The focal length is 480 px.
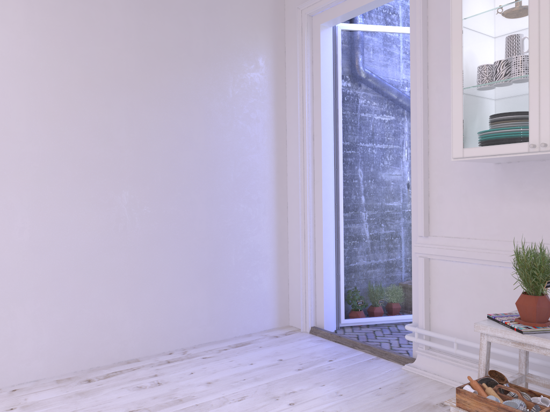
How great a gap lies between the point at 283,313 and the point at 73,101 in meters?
2.25

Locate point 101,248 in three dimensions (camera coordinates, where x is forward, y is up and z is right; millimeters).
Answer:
(3052, -274, -1113)

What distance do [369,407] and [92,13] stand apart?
2.84 m

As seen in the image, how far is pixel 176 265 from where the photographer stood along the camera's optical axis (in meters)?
3.36

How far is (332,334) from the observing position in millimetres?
3536

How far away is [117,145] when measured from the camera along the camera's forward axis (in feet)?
10.2

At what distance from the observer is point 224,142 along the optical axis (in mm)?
3585

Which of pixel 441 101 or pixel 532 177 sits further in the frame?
pixel 441 101

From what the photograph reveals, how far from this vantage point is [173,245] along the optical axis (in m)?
3.35

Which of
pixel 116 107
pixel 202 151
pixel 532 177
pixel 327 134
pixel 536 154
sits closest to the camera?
pixel 536 154

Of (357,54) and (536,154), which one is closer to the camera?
(536,154)

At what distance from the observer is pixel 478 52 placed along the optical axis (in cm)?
215

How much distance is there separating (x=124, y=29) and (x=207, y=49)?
2.00 feet

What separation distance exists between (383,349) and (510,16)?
212 cm

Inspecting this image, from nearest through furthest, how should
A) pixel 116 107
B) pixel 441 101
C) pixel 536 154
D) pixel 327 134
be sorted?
1. pixel 536 154
2. pixel 441 101
3. pixel 116 107
4. pixel 327 134

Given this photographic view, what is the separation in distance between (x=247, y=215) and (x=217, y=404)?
157 centimetres

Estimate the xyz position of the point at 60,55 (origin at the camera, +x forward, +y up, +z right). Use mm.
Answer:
(2900, 917, -1303)

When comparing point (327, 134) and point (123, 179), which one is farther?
point (327, 134)

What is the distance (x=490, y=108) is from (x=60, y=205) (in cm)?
244

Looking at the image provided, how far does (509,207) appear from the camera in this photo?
96.5 inches

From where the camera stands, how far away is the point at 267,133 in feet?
12.5

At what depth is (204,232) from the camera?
3.49m

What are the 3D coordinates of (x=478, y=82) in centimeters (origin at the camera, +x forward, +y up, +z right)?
(215, 56, 92)
